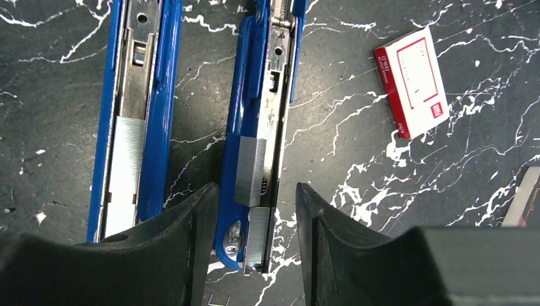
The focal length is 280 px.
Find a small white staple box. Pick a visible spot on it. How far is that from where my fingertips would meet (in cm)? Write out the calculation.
Where the fingertips would meet: pixel (255, 188), depth ≈ 14.9 cm
Small white staple box: pixel (405, 57), depth ≈ 18.4 cm
Ahead = object depth - fingertip depth = 18.4 - 14.9 = 3.5 cm
Right of the fingertips ≈ 9.9 cm
Down from the fingertips ≈ -8.4 cm
Straight-line distance = √(ahead² + right² + down²) = √(3.5² + 9.9² + (-8.4)²) = 13.4 cm
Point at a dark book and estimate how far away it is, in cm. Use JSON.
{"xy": [522, 217], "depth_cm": 25.2}
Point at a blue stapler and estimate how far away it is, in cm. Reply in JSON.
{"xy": [270, 30], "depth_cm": 13.7}
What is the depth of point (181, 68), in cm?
15.3
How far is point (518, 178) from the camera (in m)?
0.26
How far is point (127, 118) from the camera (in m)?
0.12
